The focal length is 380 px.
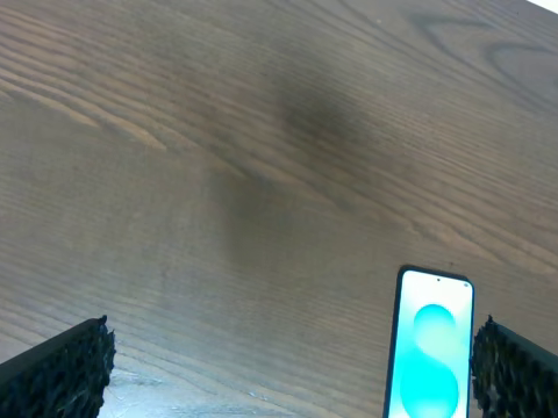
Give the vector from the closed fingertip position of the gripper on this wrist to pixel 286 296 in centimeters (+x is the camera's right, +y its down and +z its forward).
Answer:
(0.4, 4.2, 23.0)

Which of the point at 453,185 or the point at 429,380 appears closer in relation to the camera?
the point at 429,380

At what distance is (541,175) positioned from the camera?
40.2cm

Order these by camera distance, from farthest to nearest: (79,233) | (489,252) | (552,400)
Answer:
1. (489,252)
2. (79,233)
3. (552,400)

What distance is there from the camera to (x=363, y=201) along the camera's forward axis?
1.174ft

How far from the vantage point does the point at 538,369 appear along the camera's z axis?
0.225 feet

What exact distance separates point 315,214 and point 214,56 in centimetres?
18.2

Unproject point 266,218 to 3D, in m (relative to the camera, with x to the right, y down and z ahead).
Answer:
(-0.010, 0.009, 0.339)

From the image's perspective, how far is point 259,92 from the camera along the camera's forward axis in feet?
1.21

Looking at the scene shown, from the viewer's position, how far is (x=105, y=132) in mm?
333

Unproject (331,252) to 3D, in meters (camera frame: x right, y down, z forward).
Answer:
(0.048, 0.040, 0.341)

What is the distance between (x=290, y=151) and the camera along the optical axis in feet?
1.17

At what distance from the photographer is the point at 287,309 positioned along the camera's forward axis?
0.32 meters

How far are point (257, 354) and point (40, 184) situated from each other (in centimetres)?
22.5

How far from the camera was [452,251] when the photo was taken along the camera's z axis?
36.1cm

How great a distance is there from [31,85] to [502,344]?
388 mm

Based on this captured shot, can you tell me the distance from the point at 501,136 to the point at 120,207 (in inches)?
15.59

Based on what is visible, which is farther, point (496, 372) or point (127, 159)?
point (127, 159)

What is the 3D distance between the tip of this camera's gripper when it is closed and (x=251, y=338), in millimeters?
231

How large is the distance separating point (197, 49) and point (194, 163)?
117mm

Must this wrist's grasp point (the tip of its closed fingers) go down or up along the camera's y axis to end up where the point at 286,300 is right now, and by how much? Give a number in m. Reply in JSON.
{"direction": "down", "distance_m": 0.044}

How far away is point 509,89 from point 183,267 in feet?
1.34

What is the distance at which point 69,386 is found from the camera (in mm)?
81

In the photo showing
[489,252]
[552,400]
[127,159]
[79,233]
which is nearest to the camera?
[552,400]

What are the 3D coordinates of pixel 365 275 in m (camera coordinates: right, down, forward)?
(0.079, 0.061, 0.341)

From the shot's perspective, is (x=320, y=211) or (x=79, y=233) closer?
(x=79, y=233)

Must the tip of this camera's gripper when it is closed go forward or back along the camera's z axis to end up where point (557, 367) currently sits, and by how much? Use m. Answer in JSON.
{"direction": "back", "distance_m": 0.028}
